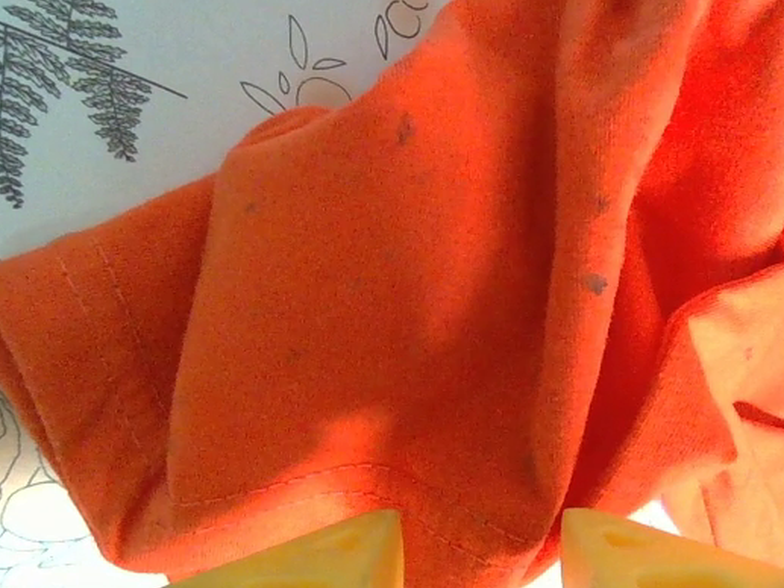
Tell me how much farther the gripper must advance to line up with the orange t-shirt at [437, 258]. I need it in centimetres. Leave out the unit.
2.7
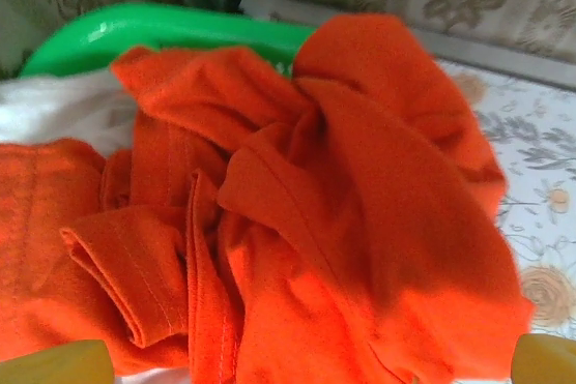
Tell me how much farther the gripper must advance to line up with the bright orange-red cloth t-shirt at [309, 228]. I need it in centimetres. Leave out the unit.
5.4
